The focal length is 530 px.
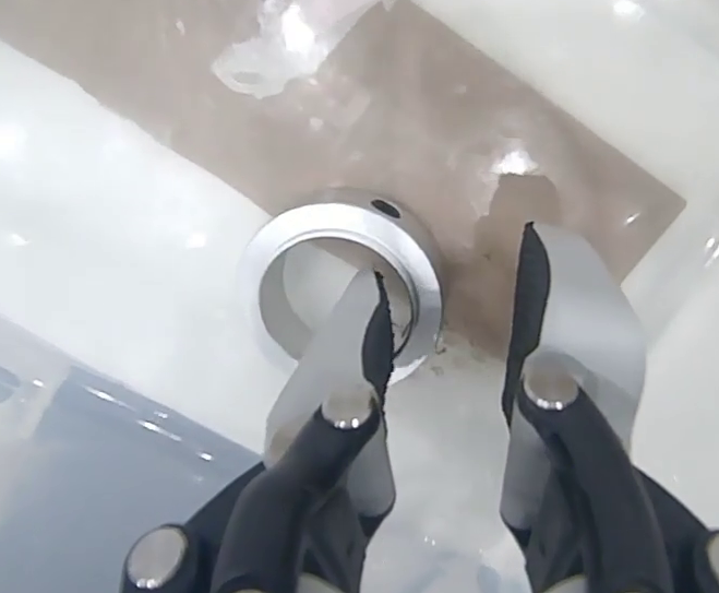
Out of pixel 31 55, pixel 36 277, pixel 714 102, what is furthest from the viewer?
pixel 36 277

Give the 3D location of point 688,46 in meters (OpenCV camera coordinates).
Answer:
(0.071, -0.054, 0.100)

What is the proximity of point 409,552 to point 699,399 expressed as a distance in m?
0.10

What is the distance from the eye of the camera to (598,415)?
0.08 meters

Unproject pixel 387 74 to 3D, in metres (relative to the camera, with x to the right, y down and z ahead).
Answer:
(0.006, -0.050, 0.116)

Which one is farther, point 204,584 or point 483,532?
point 483,532

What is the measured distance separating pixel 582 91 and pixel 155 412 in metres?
0.15

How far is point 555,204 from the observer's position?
4.71 inches

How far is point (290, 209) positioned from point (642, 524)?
95 mm

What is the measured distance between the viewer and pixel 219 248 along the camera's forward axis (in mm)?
142

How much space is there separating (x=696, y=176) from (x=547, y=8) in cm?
5.2

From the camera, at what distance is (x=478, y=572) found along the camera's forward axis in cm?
17.2

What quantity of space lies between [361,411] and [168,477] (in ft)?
0.37

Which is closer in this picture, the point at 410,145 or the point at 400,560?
the point at 410,145

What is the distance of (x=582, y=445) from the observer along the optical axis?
75 mm

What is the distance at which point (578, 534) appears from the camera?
6.6 cm

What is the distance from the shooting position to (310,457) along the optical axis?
83 mm

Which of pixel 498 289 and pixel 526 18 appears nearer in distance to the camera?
pixel 526 18

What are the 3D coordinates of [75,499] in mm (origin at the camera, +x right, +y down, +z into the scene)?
(-94, 68, 190)

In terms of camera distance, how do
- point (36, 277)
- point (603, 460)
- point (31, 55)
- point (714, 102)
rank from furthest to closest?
1. point (36, 277)
2. point (31, 55)
3. point (714, 102)
4. point (603, 460)

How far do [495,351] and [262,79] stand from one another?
0.09 meters

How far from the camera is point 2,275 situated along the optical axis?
0.16m

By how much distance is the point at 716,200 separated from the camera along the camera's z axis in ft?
0.36
